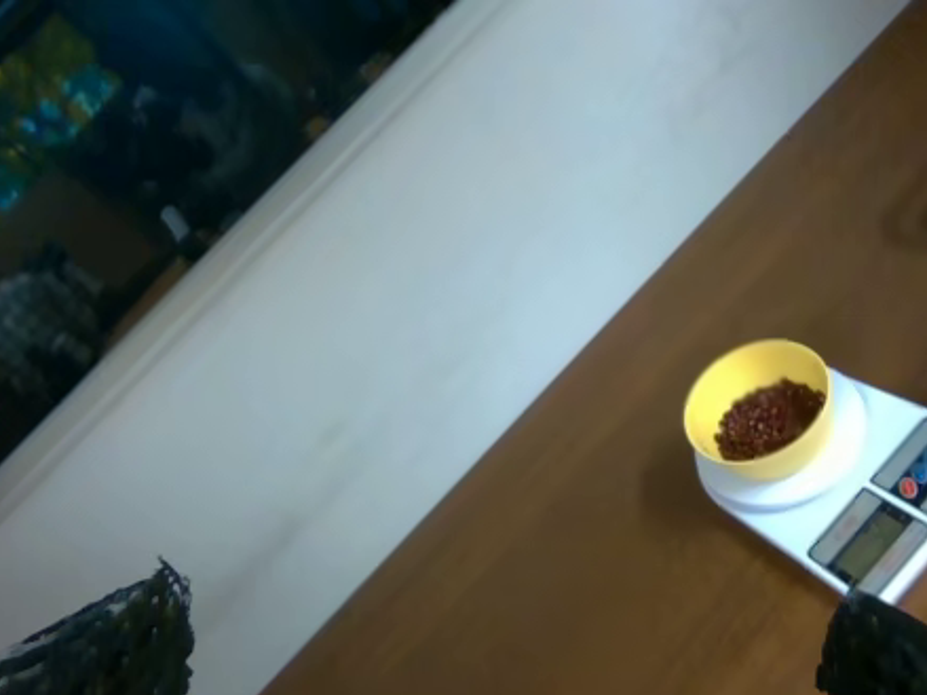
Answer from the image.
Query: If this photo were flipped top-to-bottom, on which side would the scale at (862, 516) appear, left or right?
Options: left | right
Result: right
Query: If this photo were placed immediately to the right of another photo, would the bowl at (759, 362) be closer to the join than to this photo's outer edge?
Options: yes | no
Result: no
